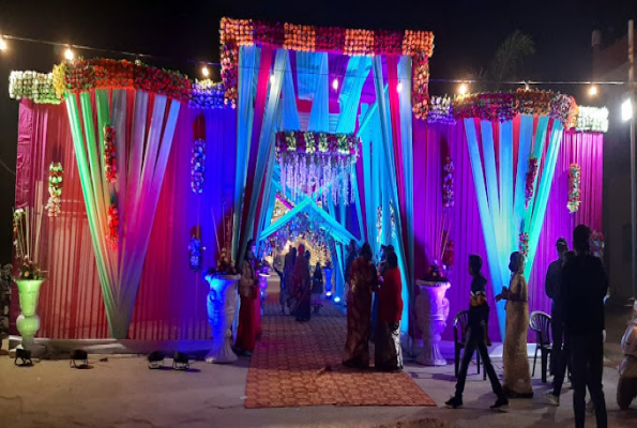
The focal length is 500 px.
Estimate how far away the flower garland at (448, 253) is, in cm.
689.8
